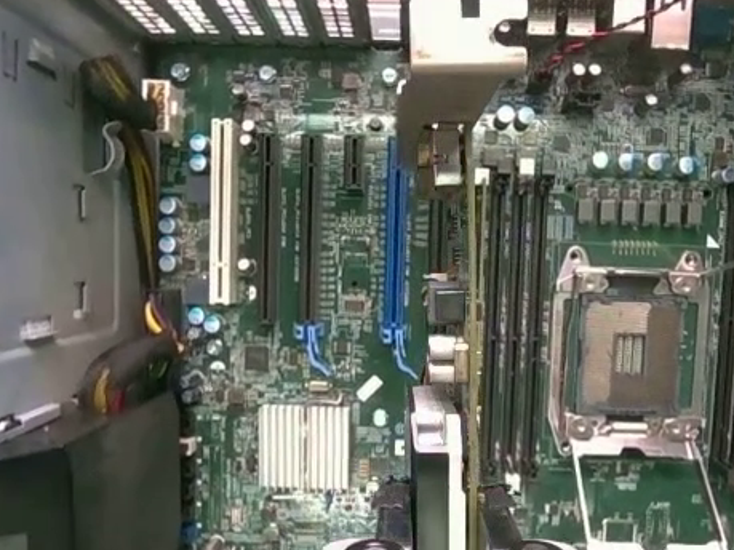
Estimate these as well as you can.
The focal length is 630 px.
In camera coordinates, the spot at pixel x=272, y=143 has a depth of 12 inches.
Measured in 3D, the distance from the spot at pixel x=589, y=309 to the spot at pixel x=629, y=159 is 3 inches.
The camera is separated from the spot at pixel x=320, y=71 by 12 inches.
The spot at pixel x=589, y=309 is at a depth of 12 inches.
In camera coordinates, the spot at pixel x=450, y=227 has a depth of 12 inches.
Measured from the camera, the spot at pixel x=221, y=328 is 12 inches away.
